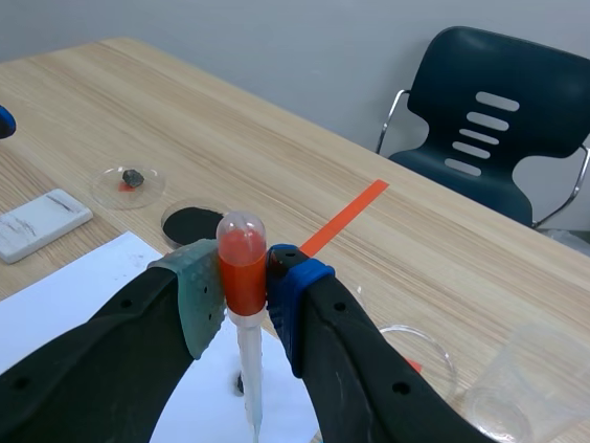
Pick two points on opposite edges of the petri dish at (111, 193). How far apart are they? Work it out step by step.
True size ~ 9.1 cm
Opposite edges: (91, 186), (164, 186)
Size in the image = 164 - 91 = 73 px
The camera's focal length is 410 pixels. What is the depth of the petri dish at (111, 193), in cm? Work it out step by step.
Depth = focal length * true size / size in the image = 410 * 9.1 / 73 = 51.1 cm
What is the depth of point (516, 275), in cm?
51.2
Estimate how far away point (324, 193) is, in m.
0.579
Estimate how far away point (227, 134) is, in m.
0.651
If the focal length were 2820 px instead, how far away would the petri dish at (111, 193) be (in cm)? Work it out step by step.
Depth = focal length * true size / size in the image = 2820 * 9.1 / 73 = 351.5 cm
